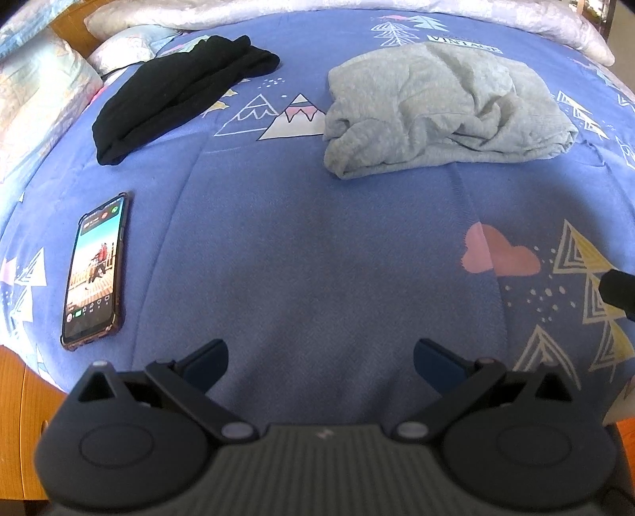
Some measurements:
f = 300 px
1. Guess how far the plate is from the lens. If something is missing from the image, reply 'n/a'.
n/a
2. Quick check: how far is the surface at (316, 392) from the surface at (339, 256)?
About 9cm, straight-line.
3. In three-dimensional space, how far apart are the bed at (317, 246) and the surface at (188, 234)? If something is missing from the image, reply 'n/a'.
Close to 11cm.
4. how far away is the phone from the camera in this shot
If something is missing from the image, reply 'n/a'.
I'd estimate 21cm.
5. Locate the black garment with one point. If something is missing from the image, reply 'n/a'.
(178, 91)
